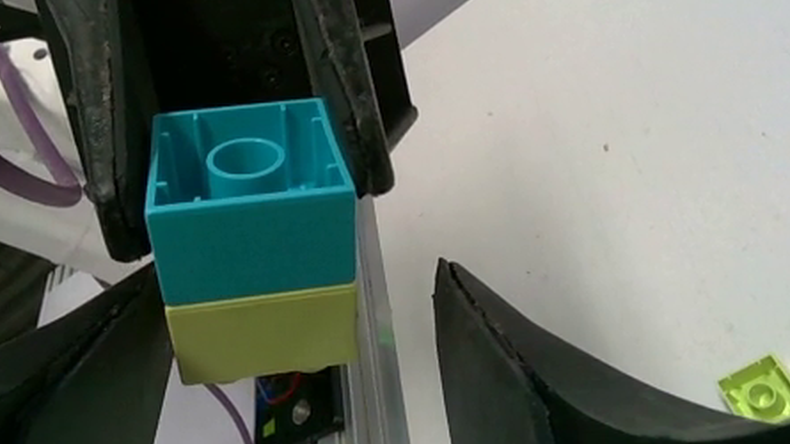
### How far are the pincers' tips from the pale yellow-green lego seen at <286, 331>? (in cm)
2.6 cm

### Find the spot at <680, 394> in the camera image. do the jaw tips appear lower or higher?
higher

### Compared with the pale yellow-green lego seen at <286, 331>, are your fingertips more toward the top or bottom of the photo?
top

